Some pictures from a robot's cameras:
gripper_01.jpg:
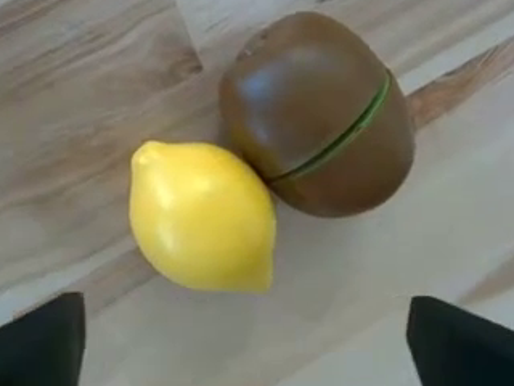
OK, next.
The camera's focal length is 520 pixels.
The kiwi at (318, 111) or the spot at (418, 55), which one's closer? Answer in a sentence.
Between the spot at (418, 55) and the kiwi at (318, 111), the one more in the foreground is the kiwi at (318, 111).

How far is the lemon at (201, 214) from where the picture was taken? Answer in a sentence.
In this image, the depth of the lemon at (201, 214) is roughly 14.5 cm.

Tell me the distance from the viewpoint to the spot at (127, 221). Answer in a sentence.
Looking through the camera, the spot at (127, 221) is about 17.6 cm away.

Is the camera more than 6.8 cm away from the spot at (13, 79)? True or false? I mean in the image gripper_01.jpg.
True

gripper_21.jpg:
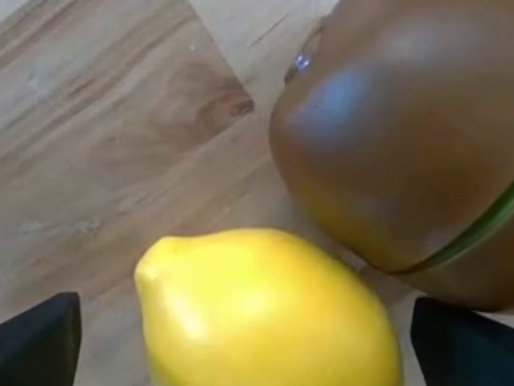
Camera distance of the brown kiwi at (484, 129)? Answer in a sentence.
The brown kiwi at (484, 129) is at a depth of 7.8 cm.

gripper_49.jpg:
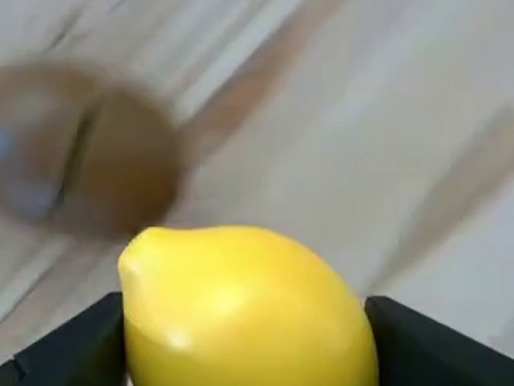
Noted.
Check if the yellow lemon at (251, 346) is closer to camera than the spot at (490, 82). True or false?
True

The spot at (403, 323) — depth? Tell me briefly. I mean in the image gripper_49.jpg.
The spot at (403, 323) is at a depth of 8.7 cm.

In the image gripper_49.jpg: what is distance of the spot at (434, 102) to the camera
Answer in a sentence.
The range from the camera to the spot at (434, 102) is 23.5 cm.

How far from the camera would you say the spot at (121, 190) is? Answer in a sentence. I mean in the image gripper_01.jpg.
The distance between the lens and the spot at (121, 190) is 17.2 cm.

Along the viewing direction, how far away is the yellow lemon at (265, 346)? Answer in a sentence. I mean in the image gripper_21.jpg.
The yellow lemon at (265, 346) has a depth from the camera of 8.3 cm.

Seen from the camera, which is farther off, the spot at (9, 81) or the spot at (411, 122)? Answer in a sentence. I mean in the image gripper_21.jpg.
As for the spot at (9, 81) and the spot at (411, 122), the farther away is the spot at (9, 81).

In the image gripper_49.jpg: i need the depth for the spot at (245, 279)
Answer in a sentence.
The z-distance from the camera to the spot at (245, 279) is 8.6 cm.

